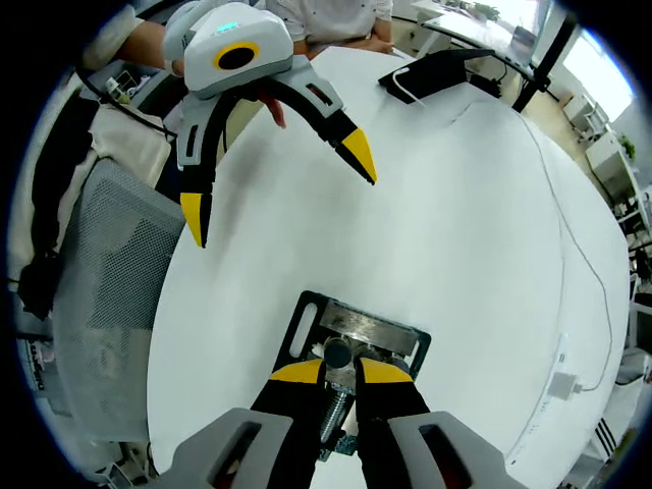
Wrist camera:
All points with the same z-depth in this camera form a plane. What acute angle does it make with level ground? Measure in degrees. 16 degrees
